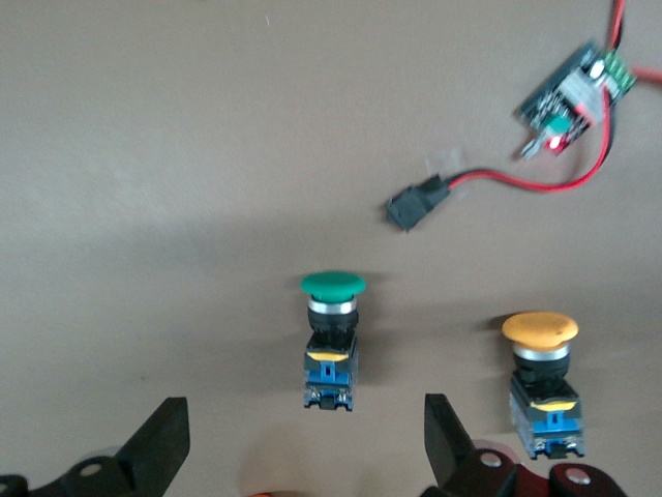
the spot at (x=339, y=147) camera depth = 0.241 m
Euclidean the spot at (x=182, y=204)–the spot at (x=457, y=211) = 0.173 m
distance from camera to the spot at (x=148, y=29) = 0.241 m
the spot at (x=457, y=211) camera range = 0.240 m
